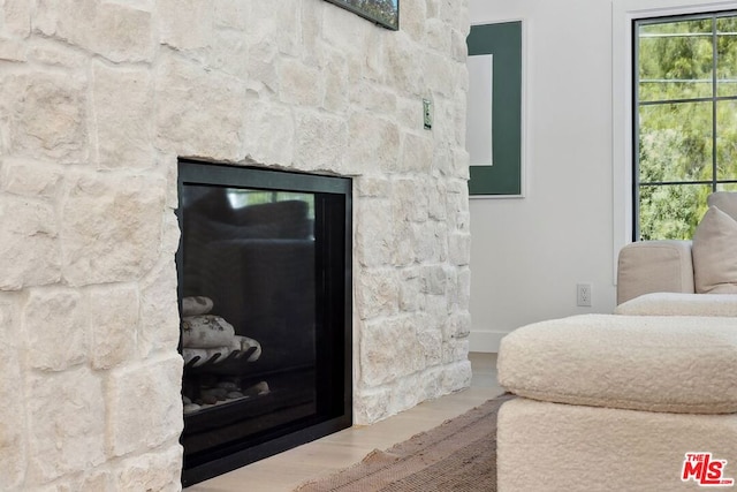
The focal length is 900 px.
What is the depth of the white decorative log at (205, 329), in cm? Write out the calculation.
Edge pixels: (182, 334), (234, 331)
Actual size ≈ 14.7 cm
Size in the image = √((234 - 182)² + (334 - 331)²) = 52 px
Distance = focal length · actual size / size in the image = 900 · 14.7 / 52 = 254.4 cm
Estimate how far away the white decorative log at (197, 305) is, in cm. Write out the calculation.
Edge pixels: (181, 308), (213, 304)
Actual size ≈ 9.0 cm
Size in the image = √((213 - 181)² + (308 - 304)²) = 32 px
Distance = focal length · actual size / size in the image = 900 · 9.0 / 32 = 253.1 cm
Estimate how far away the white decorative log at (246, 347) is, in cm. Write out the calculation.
Edge pixels: (234, 344), (260, 345)
Actual size ≈ 7.8 cm
Size in the image = √((260 - 234)² + (345 - 344)²) = 26 px
Distance = focal length · actual size / size in the image = 900 · 7.8 / 26 = 270.0 cm
